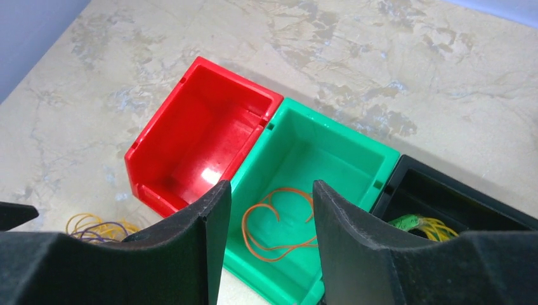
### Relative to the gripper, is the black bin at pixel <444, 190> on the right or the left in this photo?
right

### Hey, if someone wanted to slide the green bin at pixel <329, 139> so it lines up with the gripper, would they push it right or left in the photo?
left

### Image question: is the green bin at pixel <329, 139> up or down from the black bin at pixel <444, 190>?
up

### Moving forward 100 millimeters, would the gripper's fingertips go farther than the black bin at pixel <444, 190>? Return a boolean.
true

